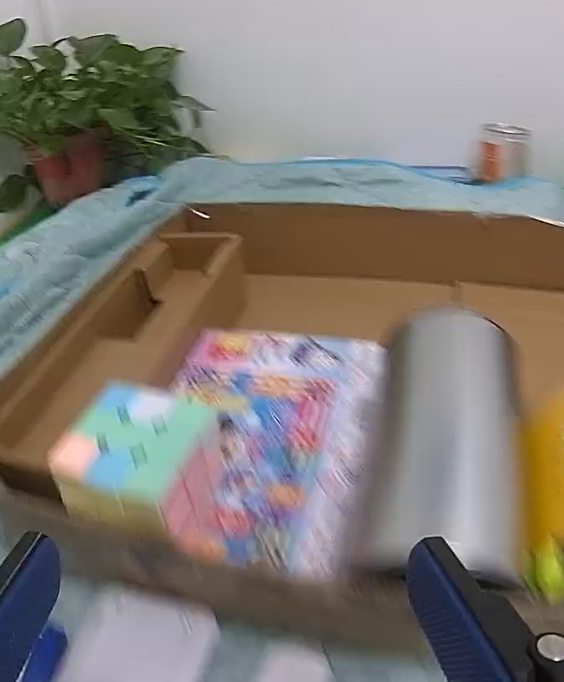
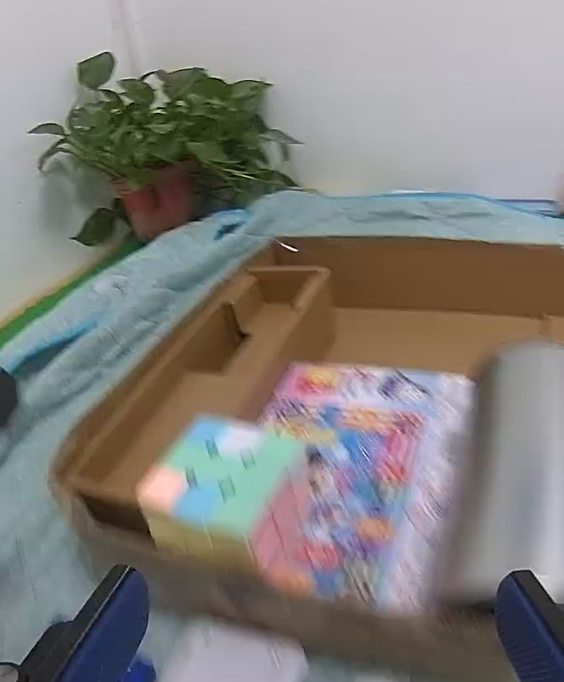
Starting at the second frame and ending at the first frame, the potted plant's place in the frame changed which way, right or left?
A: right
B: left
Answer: B
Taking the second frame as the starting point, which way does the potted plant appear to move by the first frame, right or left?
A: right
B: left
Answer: B
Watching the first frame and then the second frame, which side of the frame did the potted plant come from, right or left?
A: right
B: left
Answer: B
